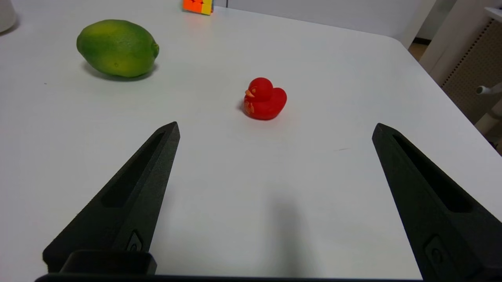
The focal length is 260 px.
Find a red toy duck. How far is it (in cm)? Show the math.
Position in the image: (265, 98)
Endpoints: (247, 90), (279, 112)
Apparent size = √((279 − 247)² + (112 − 90)²) = 39 px
Physical size ≈ 4.3 cm
Distance = focal length × physical size ÷ apparent size = 260 × 4.3 ÷ 39 = 28.7 cm
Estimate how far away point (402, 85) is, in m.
0.423
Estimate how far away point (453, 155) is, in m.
0.298
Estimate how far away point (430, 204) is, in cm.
8.3
